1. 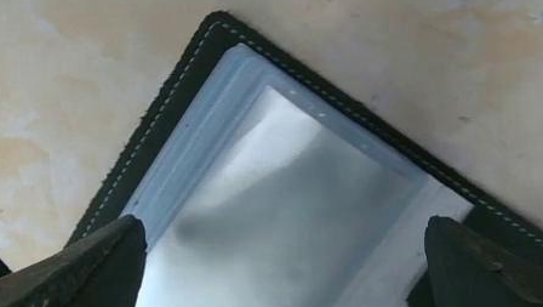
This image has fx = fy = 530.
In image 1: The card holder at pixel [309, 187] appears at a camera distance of 161 millimetres.
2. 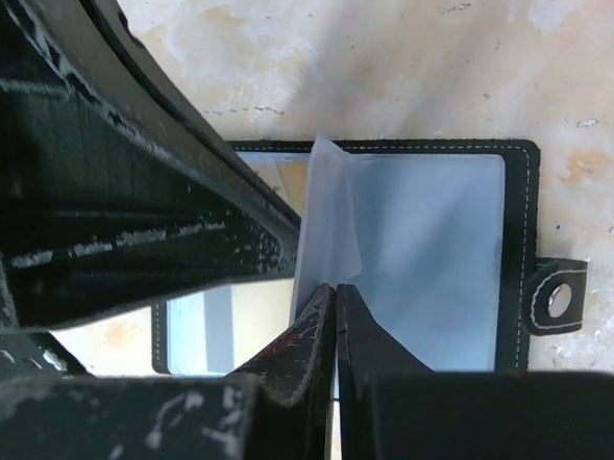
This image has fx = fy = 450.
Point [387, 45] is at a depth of 168 millimetres.
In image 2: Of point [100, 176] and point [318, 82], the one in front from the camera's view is point [100, 176].
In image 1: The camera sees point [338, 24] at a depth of 161 millimetres.
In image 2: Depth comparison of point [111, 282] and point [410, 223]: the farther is point [410, 223].
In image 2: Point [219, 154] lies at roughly 120 millimetres from the camera.
